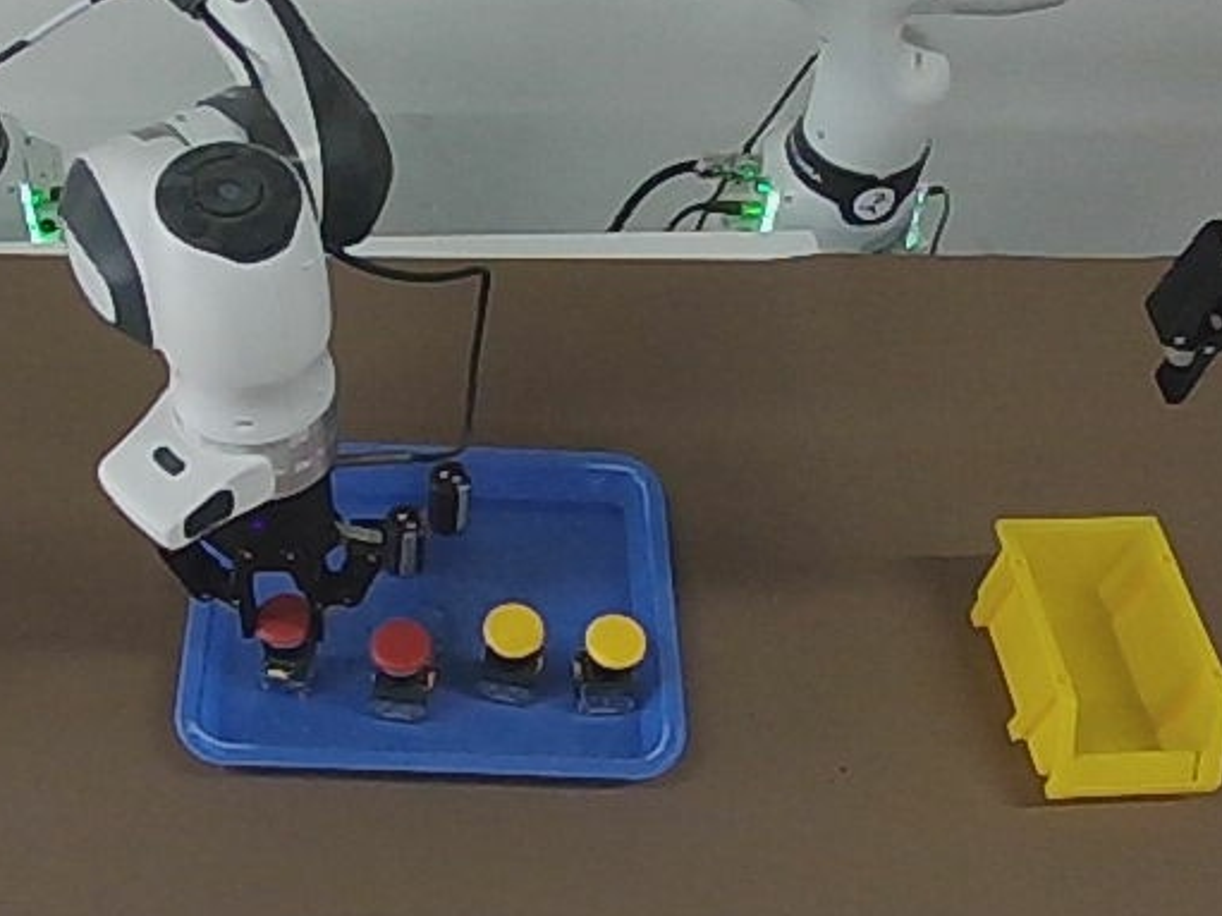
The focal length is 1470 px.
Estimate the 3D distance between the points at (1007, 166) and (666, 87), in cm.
51.0
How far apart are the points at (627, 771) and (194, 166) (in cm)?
49.1
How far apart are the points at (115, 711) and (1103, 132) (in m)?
1.622
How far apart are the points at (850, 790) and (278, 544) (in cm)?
42.3
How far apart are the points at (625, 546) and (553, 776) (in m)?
0.196
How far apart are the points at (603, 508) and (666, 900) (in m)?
0.304
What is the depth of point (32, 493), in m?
1.096
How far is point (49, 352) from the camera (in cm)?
117.6
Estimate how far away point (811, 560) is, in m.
1.073
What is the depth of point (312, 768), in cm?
95.9
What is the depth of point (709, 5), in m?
1.774
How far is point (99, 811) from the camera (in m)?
0.946
